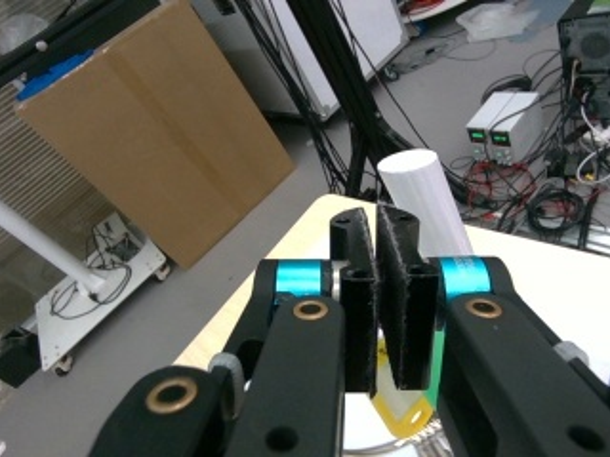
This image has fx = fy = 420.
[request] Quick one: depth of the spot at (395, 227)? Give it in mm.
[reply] 96 mm.
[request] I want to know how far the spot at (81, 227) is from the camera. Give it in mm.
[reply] It's roughly 2167 mm from the lens.
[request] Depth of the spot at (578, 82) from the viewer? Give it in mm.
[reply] It's roughly 1271 mm from the lens.
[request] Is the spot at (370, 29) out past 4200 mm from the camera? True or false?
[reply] false
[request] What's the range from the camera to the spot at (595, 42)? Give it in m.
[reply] Maybe 1.151 m.
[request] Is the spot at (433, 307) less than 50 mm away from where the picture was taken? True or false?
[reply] false
